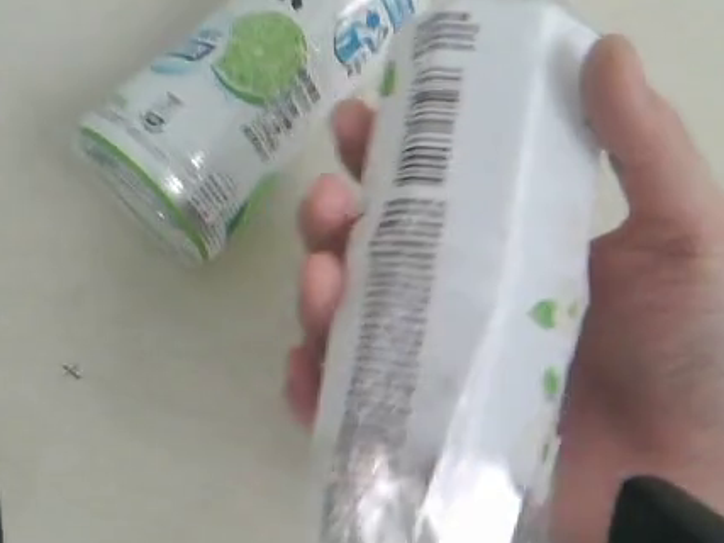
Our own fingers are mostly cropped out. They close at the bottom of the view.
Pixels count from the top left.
Operator: Under 12 centimetres from my fingertips to the bottle seen at (460, 318)?
Robot: yes
